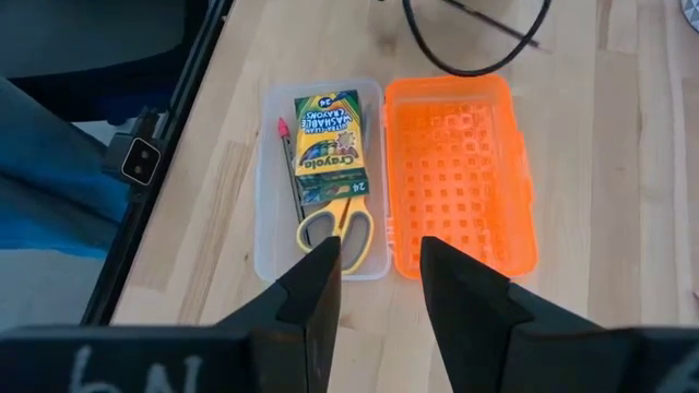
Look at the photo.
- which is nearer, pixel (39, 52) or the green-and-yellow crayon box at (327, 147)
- The green-and-yellow crayon box at (327, 147)
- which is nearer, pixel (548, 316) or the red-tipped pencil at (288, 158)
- Pixel (548, 316)
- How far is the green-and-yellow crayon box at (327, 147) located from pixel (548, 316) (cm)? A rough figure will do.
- 32 centimeters
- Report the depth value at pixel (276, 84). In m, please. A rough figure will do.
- 0.44 meters
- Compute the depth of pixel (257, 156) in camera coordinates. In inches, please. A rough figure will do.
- 16 inches
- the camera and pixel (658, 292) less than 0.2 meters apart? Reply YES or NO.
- NO
